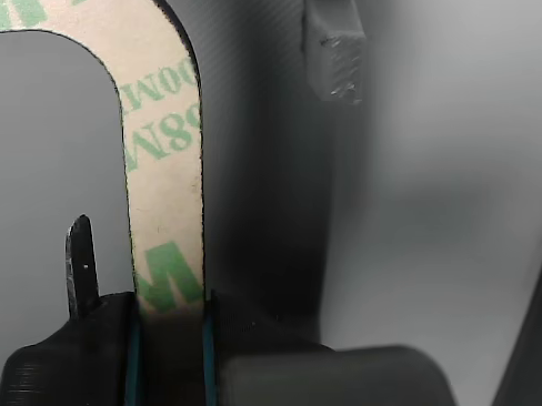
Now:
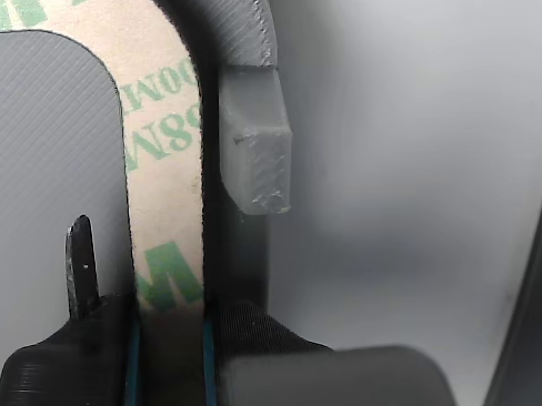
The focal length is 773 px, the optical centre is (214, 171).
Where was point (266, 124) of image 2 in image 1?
[345, 30]
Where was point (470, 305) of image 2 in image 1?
[508, 243]
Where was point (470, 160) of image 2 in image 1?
[511, 106]
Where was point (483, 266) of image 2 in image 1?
[521, 207]
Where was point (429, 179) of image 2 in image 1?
[475, 120]
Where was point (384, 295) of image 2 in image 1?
[432, 227]
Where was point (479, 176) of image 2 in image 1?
[519, 122]
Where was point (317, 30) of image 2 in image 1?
out of view
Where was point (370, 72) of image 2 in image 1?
[427, 21]
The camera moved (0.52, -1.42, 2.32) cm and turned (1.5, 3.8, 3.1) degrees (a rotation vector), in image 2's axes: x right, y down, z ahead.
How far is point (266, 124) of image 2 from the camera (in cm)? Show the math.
Same point in image 1: (345, 30)
Lens distortion: small
Without the rotation = (345, 30) rotated by (-1.5, -3.8, -3.1) degrees = (285, 47)
Parallax in y = 47 − 124 = -77 px
Pixels from centre = 47 − 171 = -124 px
Depth = (focal length × move down − pixels from centre × move ahead) / parallax = (773 × (-1.42) − (-124) × 2.32) / (-77) = (-1097.66 − (-287.68)) / (-77) = -809.98 / (-77) = 10.5 cm
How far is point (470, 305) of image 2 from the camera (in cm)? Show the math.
Same point in image 1: (508, 243)
Lens distortion: too large to triangulate
Depth ≈ 20.3 cm
